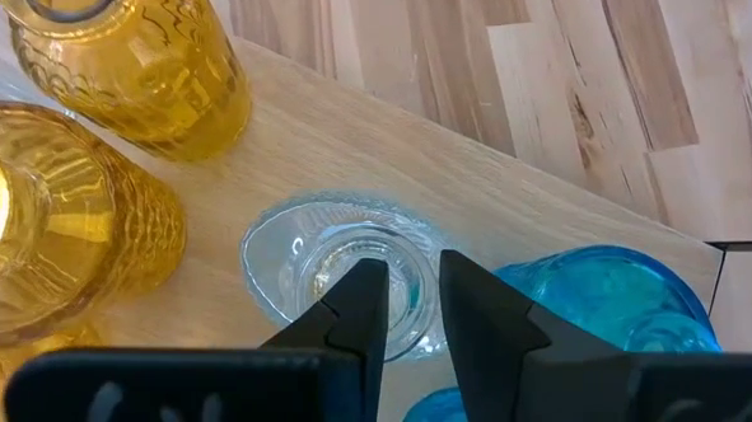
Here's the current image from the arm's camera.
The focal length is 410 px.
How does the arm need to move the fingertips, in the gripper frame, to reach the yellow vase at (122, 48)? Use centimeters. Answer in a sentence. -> It's 8.3 centimetres left, 5.5 centimetres up and 2.5 centimetres forward.
